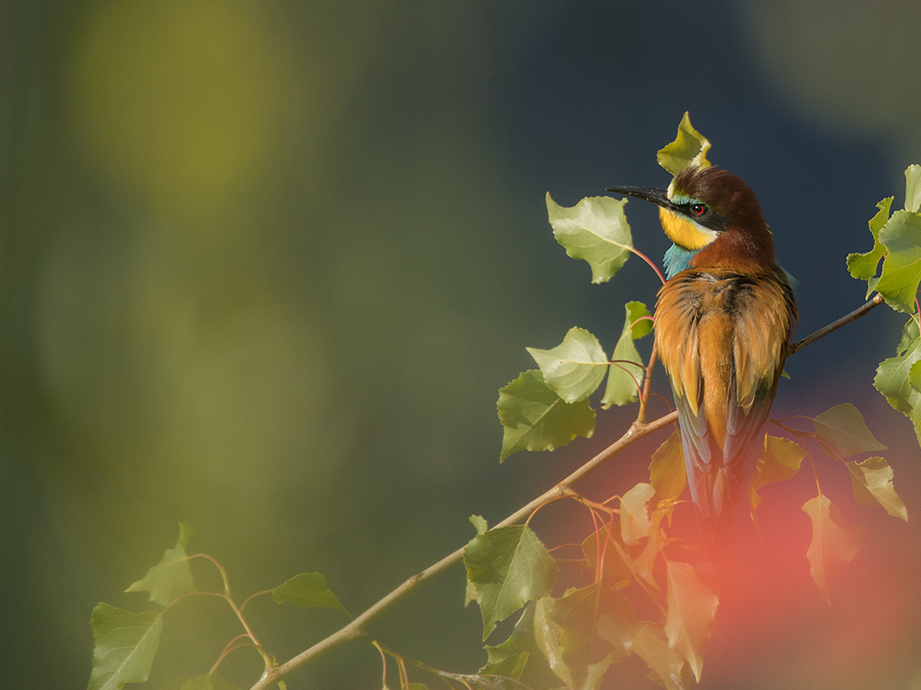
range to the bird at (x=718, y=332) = 52 cm.
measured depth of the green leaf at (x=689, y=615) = 48 cm.
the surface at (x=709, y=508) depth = 50 cm.
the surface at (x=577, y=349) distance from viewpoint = 52 cm.
